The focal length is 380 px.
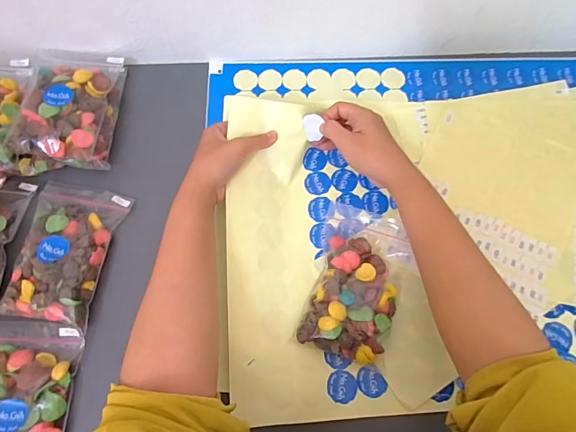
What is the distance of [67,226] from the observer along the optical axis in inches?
15.45

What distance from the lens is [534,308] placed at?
386mm

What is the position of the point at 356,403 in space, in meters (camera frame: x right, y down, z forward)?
(0.064, 0.176, 0.361)

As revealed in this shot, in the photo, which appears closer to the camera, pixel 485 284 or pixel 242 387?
pixel 485 284

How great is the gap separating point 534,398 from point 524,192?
239 millimetres

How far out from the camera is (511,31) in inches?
17.79

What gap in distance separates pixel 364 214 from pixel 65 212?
1.058 feet

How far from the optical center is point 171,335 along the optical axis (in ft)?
0.94

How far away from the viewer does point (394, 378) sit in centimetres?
36.8

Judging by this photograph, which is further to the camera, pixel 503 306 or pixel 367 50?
pixel 367 50

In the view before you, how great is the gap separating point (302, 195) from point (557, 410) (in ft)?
0.90

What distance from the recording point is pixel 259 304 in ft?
1.22

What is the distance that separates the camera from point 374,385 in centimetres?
36.7

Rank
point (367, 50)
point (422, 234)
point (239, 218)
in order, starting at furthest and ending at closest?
point (367, 50) > point (239, 218) > point (422, 234)

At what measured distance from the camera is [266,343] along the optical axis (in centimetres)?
36.0

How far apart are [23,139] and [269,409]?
363 mm

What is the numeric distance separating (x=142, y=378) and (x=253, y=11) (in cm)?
36.8

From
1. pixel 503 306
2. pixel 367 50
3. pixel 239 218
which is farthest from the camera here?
pixel 367 50

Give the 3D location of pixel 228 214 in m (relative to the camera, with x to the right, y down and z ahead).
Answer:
(-0.061, -0.002, 0.390)

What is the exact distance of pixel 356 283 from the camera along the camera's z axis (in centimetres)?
37.0

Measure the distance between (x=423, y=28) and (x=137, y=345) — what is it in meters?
0.44

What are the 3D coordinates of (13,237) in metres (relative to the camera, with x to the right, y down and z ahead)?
(-0.290, 0.022, 0.393)

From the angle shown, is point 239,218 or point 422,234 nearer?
point 422,234
